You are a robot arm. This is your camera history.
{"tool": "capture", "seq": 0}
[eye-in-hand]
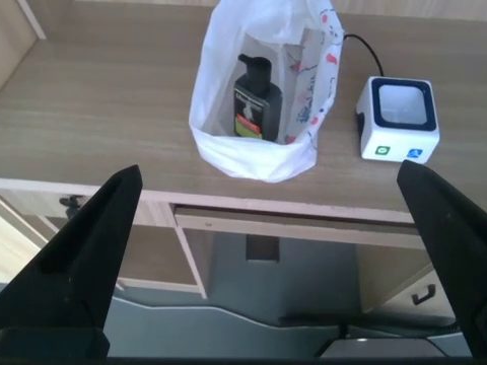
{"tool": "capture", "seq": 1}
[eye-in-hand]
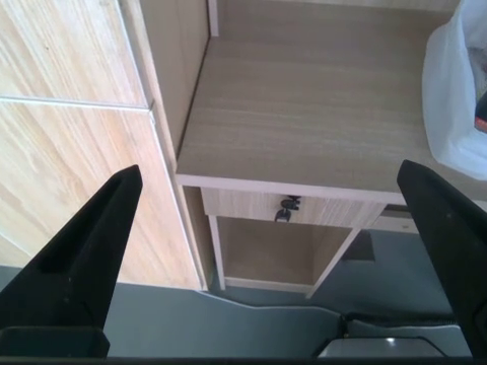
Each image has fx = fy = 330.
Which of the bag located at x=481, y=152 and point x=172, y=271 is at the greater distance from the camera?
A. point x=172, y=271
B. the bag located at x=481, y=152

A.

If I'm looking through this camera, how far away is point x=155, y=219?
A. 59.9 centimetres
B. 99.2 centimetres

A.

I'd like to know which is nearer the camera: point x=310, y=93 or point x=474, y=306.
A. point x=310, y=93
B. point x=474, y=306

B.

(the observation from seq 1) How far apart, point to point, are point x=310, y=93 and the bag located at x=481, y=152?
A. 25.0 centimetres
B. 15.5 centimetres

A.

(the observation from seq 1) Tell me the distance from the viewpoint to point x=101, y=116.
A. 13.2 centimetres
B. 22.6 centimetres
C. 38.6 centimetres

C.

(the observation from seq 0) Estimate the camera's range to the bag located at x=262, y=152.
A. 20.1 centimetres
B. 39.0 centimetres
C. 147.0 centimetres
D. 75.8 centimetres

B.

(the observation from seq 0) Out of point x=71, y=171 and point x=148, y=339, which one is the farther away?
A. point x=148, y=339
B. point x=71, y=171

A.

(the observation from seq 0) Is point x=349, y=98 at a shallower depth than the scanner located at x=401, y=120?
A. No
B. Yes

A.

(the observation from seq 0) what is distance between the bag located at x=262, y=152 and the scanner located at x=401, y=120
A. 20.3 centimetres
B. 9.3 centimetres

A.

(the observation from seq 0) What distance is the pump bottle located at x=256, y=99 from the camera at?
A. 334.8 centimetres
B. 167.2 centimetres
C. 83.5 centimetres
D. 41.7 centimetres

D.

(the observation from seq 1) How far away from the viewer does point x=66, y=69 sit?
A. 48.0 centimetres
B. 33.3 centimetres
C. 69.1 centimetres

B.

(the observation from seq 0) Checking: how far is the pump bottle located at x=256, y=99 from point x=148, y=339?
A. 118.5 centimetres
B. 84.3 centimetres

B.

